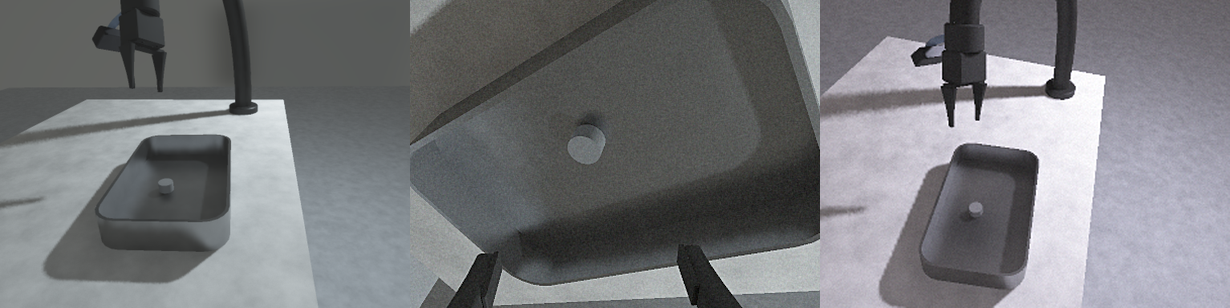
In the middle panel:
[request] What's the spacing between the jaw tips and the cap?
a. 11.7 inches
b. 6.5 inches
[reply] b
